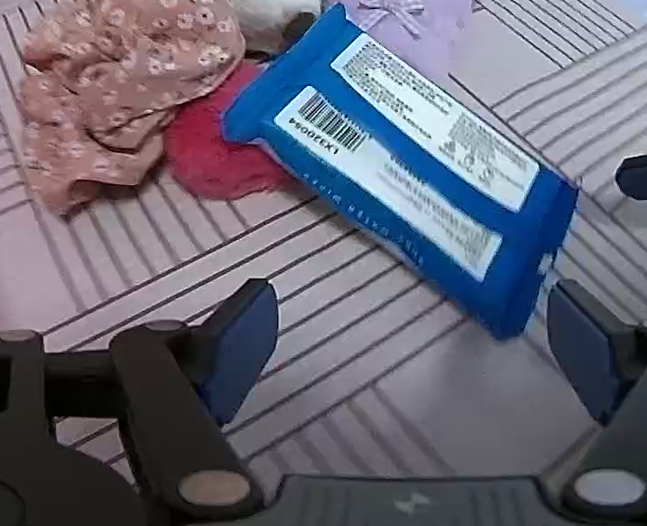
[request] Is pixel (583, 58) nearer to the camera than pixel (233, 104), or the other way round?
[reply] Pixel (233, 104) is nearer the lens.
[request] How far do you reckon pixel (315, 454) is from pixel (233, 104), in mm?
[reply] roughly 120 mm
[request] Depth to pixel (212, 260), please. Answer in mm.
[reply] Looks like 249 mm.
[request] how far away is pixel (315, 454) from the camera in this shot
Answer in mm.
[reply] Approximately 211 mm.
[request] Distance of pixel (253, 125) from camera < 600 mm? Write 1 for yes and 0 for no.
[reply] 1
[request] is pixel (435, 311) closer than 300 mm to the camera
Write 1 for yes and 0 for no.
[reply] 1
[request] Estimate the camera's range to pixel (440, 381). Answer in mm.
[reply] I'd estimate 225 mm.
